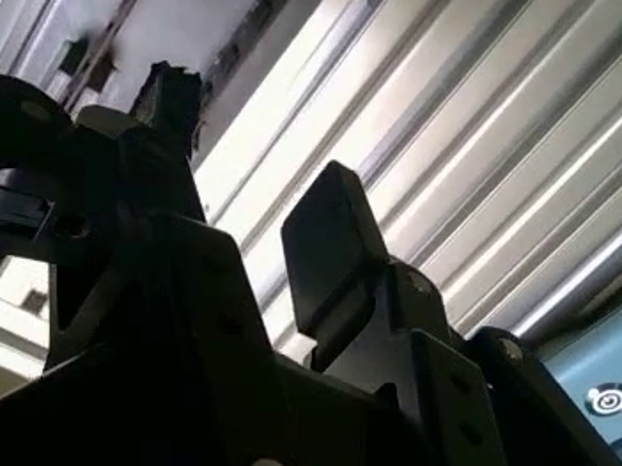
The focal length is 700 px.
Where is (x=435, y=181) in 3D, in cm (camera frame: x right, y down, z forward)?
(4.5, -2.0, 26.8)

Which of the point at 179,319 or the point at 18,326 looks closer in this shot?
the point at 179,319

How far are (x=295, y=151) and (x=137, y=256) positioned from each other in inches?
6.58

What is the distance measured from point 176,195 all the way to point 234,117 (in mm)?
142

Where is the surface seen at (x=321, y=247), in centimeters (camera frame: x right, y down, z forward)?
(0.2, 0.3, 13.7)

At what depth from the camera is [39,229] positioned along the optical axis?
9.8 cm

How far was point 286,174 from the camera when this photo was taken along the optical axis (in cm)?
26.1

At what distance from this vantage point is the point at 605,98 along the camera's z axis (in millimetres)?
255

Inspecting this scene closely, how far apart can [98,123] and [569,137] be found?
19.5cm

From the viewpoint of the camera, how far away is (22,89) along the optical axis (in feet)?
0.337

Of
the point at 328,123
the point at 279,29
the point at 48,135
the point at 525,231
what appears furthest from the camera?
the point at 525,231

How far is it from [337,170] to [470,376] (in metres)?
0.059

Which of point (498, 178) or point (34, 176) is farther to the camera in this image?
point (498, 178)

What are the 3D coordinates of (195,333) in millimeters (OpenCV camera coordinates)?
(-13, 11, 76)

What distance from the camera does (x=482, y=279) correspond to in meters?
0.296

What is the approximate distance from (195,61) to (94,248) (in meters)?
0.135

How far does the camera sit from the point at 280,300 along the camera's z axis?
0.292 meters

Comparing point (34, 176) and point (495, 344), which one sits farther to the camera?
point (495, 344)

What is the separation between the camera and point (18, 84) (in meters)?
0.103

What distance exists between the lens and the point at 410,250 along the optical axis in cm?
28.4

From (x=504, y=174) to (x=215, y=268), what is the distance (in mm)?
201

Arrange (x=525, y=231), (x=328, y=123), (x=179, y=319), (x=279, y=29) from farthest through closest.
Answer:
(x=525, y=231) → (x=328, y=123) → (x=279, y=29) → (x=179, y=319)

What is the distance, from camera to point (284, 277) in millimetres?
287
